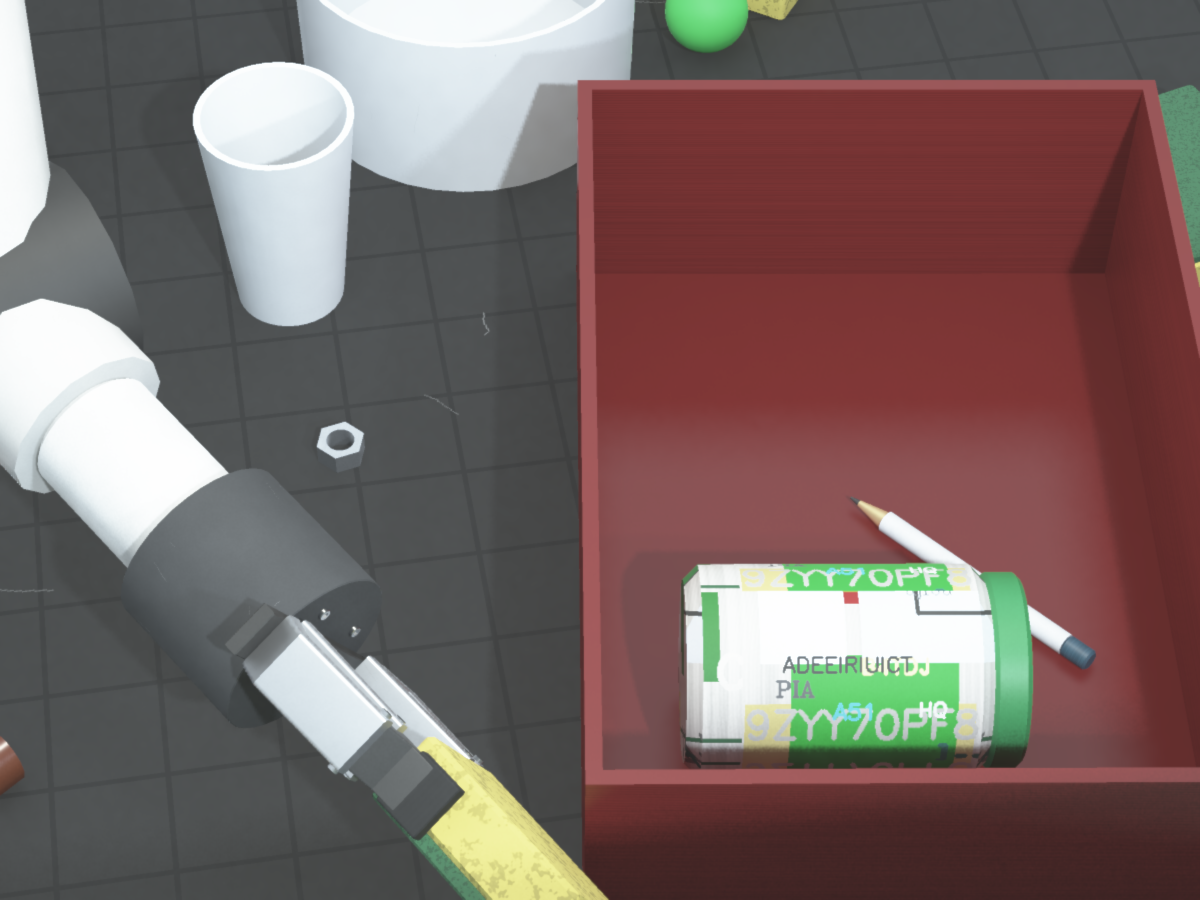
(1) Camera distance of the nut seen at (337, 438)?
[a] 25 cm
[b] 74 cm
[c] 43 cm
[d] 126 cm
Solution: d
(2) Quick one: depth of the jar seen at (853, 667)?
[a] 180 cm
[b] 299 cm
[c] 497 cm
[d] 109 cm
Solution: d
(3) Depth of the cup seen at (286, 202) from the viewer?
[a] 124 cm
[b] 226 cm
[c] 68 cm
Solution: a
